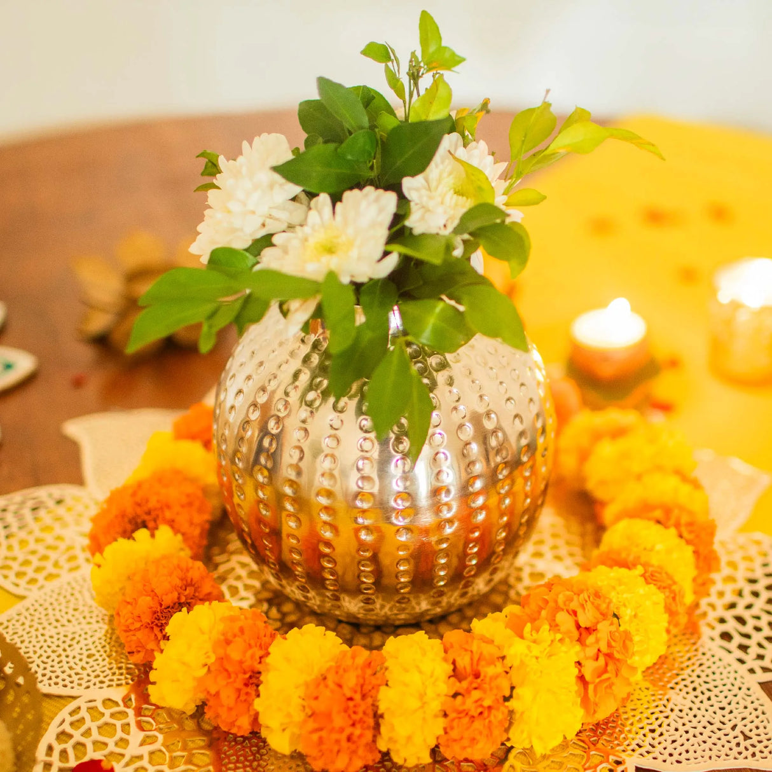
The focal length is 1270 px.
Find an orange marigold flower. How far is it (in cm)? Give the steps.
Pixel: (589, 634)
Opposite edges: (545, 581), (624, 697)
Span in the image = √((624 - 545)² + (697 - 581)²) = 140 px
Actual span ≈ 5.9 cm
Distance from the camera = focal length × actual span / span in the image = 1270 × 5.9 / 140 = 53.5 cm
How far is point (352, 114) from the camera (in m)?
0.497
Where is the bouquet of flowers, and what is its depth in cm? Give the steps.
Pixel: (371, 227)
Opposite edges: (128, 346), (587, 115)
Span in the image = √((587 - 128)² + (346 - 115)²) = 514 px
Actual span ≈ 19.7 cm
Distance from the camera = focal length × actual span / span in the image = 1270 × 19.7 / 514 = 48.7 cm
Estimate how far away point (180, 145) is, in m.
1.025
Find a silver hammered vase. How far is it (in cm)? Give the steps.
Pixel: (372, 486)
Opposite edges: (219, 460), (545, 490)
Span in the image = √((545 - 219)² + (490 - 460)²) = 327 px
Actual span ≈ 13.9 cm
Distance from the camera = focal length × actual span / span in the image = 1270 × 13.9 / 327 = 54.0 cm
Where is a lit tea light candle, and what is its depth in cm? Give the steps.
Pixel: (609, 343)
Opposite edges: (573, 368), (643, 320)
Span in the image = √((643 - 573)² + (368 - 320)²) = 85 px
Actual span ≈ 5.1 cm
Distance from the camera = focal length × actual span / span in the image = 1270 × 5.1 / 85 = 76.2 cm
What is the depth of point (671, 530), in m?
0.601
